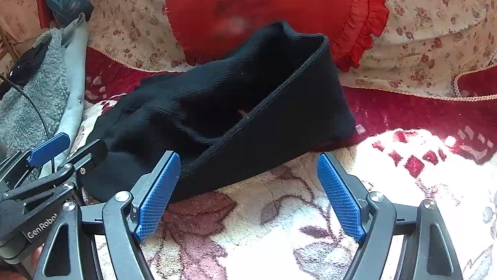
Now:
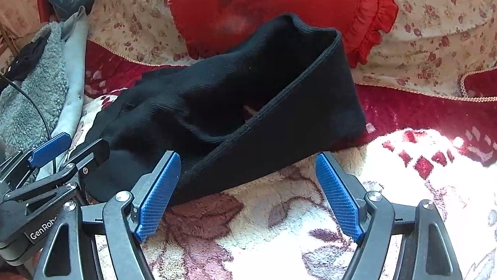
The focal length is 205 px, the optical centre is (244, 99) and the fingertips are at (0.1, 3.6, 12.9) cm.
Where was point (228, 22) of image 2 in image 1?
[223, 30]
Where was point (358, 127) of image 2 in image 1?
[347, 128]
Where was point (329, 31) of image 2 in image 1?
[316, 37]
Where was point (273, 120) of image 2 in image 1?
[264, 121]
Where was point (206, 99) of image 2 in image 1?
[202, 103]
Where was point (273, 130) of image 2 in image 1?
[263, 130]
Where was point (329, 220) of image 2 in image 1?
[319, 217]
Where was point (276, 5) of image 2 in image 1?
[269, 13]
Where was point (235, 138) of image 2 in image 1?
[227, 138]
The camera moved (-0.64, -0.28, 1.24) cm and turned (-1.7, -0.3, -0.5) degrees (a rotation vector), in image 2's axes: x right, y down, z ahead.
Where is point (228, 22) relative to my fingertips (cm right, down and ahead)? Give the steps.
Same point in image 1: (223, 30)
Lens distortion: small
With the camera's turn undone = (223, 30) rotated by (1.7, 0.3, 0.5) degrees = (225, 23)
Shift in x = 225 − 228 = -3 px, too small to triangulate
Estimated depth ≈ 31.8 cm
Right of the camera ≈ -2.6 cm
Down from the camera ≈ -12.6 cm
Offset = (right, down, depth) − fingertips = (-2.6, -12.6, 31.8) − (0.1, 3.6, 12.9) = (-2.7, -16.2, 18.9) cm
Between the fingers? no
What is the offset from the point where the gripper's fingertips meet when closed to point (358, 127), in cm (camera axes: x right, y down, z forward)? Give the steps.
Same point in image 1: (347, 128)
Lens distortion: too large to triangulate
Estimated depth ≈ 18.7 cm
Right of the camera ≈ 11.7 cm
Down from the camera ≈ 2.8 cm
Offset = (right, down, depth) − fingertips = (11.7, 2.8, 18.7) − (0.1, 3.6, 12.9) = (11.6, -0.8, 5.8) cm
Between the fingers? no
